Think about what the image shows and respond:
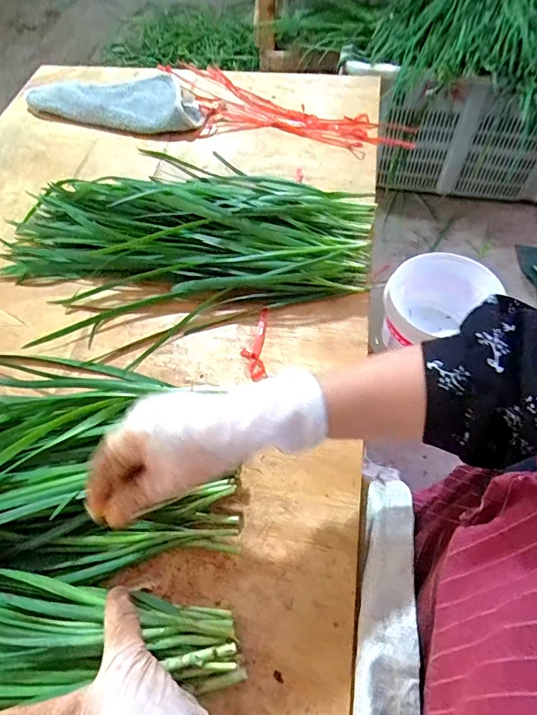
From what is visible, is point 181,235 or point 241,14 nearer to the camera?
point 181,235

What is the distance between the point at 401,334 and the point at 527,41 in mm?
655

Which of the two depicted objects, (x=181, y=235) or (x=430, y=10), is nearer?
(x=181, y=235)

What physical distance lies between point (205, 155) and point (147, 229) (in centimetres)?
19.6

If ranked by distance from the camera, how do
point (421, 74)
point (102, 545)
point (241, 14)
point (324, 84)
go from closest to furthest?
point (102, 545) → point (324, 84) → point (421, 74) → point (241, 14)

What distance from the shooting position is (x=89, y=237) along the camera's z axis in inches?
20.48

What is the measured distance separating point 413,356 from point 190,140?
20.75 inches

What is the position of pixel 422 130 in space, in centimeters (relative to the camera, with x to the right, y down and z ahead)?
(41.6, -61.3, 118.5)

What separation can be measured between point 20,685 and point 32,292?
1.280 ft

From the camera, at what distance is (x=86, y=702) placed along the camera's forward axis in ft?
0.823

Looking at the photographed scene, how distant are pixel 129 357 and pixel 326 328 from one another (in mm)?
211

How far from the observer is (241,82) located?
73.5cm

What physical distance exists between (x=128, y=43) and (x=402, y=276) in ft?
5.587

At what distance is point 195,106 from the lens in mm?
694

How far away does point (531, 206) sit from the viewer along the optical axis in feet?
4.617

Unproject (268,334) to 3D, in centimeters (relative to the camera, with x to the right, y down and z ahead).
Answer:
(0.0, -2.5, 47.1)

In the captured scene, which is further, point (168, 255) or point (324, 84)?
point (324, 84)

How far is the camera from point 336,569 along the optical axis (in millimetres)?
350

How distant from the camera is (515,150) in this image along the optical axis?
1.212 m

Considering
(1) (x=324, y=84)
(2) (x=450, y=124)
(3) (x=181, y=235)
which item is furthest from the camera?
(2) (x=450, y=124)

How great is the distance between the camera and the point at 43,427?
0.393 meters

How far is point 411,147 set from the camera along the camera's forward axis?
49.51 inches

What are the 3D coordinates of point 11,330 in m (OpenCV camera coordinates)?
(-0.289, -0.031, 0.493)
